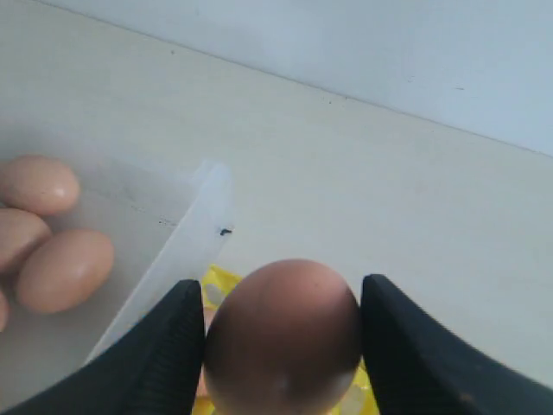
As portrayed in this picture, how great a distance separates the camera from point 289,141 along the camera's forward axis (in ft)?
1.23

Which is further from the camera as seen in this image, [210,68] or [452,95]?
[210,68]

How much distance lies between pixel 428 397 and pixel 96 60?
43.3cm

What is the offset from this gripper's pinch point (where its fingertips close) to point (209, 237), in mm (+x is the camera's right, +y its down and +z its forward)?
(-48, -1, 183)

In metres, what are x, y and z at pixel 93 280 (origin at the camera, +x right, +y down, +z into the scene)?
(-0.109, 0.054, 0.259)

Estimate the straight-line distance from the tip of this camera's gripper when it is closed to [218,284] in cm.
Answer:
15.7

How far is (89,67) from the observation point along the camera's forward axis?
16.28 inches

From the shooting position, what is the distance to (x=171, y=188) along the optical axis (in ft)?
0.90

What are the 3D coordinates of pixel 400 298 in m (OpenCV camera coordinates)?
(0.029, 0.025, 0.100)

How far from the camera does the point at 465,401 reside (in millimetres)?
62

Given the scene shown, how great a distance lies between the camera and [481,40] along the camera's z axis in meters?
0.32

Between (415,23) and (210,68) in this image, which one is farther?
(210,68)

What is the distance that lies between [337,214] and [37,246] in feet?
0.68

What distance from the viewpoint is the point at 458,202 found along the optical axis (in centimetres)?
34.7

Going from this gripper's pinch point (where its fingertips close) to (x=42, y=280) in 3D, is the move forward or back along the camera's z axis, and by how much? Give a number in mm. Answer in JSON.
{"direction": "forward", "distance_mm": 123}

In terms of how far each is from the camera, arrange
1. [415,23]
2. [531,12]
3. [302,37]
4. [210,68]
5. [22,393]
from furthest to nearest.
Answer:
[210,68] → [302,37] → [415,23] → [531,12] → [22,393]

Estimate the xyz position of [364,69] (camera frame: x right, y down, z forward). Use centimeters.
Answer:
(7.9, -10.8, 38.0)

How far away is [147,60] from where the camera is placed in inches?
16.67

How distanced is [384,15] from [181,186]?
208mm

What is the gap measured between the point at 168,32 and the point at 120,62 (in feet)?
0.19

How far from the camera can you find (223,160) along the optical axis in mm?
359

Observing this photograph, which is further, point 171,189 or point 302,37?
point 302,37

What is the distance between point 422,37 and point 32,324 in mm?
345

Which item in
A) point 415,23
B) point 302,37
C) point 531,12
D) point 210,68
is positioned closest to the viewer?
point 531,12

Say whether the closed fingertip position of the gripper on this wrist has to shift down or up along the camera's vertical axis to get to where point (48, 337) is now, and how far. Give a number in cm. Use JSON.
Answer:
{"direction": "down", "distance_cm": 5.8}

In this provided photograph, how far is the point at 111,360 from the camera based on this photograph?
0.08 meters

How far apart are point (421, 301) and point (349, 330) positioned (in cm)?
21.4
